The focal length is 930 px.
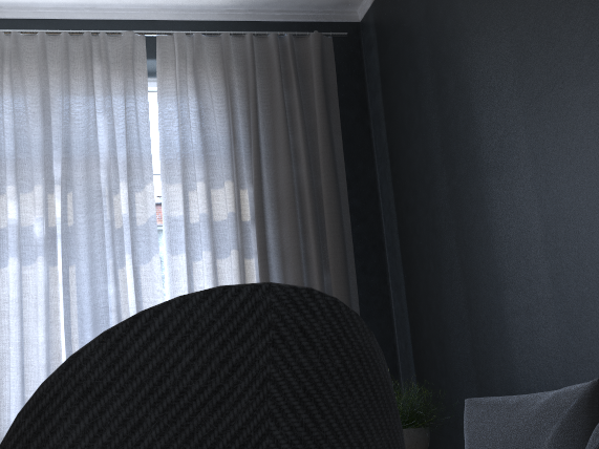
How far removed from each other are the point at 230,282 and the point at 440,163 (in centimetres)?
112

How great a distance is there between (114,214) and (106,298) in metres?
0.40

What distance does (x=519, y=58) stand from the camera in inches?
137

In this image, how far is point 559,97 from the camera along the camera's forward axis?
322 cm

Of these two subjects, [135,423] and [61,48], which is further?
[61,48]

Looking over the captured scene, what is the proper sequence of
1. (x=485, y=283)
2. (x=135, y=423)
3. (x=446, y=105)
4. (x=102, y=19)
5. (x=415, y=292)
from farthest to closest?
(x=102, y=19)
(x=415, y=292)
(x=446, y=105)
(x=485, y=283)
(x=135, y=423)

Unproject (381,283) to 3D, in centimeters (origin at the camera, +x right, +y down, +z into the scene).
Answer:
(42, 31, 484)

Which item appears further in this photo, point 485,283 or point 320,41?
point 320,41

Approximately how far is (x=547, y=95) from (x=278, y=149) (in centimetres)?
169

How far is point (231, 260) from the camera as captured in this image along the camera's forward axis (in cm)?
449

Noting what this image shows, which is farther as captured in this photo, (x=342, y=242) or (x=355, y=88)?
(x=355, y=88)

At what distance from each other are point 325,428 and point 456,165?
3215 mm

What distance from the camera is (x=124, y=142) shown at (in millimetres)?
4534

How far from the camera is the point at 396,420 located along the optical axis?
1.03 meters

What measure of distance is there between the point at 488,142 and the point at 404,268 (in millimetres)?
1084

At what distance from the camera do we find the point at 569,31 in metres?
3.16

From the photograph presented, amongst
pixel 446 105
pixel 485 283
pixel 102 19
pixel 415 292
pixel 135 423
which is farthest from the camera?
pixel 102 19

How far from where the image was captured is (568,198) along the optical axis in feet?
10.5

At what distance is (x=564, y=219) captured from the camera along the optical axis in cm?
321

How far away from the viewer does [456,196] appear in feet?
13.3

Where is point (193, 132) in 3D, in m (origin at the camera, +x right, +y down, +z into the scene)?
(-0.53, -0.46, 4.62)

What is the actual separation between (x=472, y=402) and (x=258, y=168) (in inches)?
71.9

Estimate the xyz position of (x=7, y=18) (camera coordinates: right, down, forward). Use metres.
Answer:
(-1.51, -1.07, 4.72)
